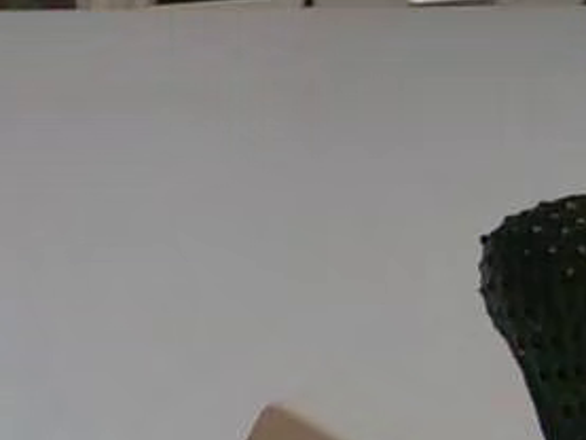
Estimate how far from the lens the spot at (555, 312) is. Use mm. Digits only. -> 96
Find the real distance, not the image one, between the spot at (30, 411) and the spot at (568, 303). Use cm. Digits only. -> 21.6
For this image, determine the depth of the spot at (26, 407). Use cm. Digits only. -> 27.1
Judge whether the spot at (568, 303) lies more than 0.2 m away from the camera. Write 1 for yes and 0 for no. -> 0
